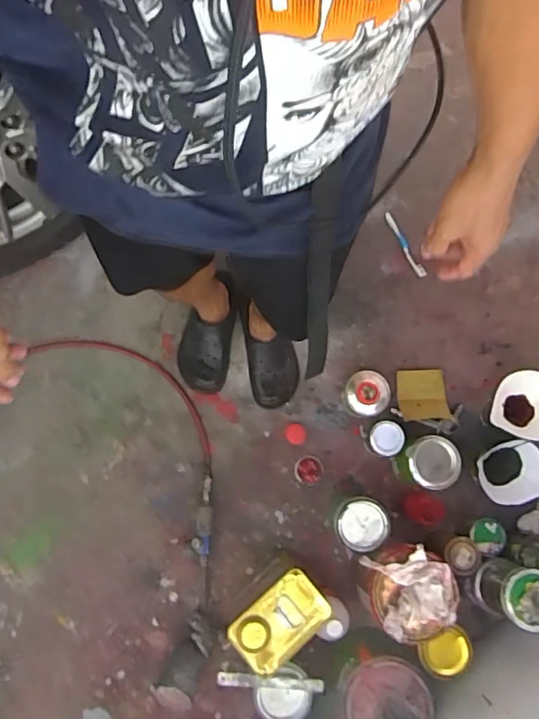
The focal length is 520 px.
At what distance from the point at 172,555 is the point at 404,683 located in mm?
535

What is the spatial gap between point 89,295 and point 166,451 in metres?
0.429

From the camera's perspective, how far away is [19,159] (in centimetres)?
103.5

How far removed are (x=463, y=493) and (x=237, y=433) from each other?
1.718 feet

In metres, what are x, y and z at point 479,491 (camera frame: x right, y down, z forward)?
(0.462, 0.290, 1.145)

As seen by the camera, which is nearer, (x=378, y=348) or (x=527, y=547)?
(x=527, y=547)

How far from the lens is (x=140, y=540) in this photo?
1176 millimetres

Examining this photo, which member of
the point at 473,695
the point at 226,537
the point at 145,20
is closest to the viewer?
the point at 145,20

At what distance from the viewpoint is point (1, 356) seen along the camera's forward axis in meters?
0.526

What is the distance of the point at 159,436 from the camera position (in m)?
1.202

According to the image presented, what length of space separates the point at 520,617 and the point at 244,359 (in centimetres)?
74.6

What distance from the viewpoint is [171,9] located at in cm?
20.2

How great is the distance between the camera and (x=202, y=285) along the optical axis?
96.5 cm

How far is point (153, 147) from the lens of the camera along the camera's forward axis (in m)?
0.308

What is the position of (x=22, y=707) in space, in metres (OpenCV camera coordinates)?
(-0.521, 0.733, 1.099)

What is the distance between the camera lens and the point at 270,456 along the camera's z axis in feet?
4.012

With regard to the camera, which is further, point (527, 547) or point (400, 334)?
point (400, 334)

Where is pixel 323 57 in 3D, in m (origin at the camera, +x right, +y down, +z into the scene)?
(0.025, -0.142, 0.247)

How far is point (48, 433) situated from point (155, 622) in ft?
1.594

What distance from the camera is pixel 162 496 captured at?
117.5 centimetres

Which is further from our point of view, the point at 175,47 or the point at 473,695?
the point at 473,695

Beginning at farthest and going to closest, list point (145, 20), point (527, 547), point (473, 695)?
point (527, 547) → point (473, 695) → point (145, 20)

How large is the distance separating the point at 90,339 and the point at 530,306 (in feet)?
3.552
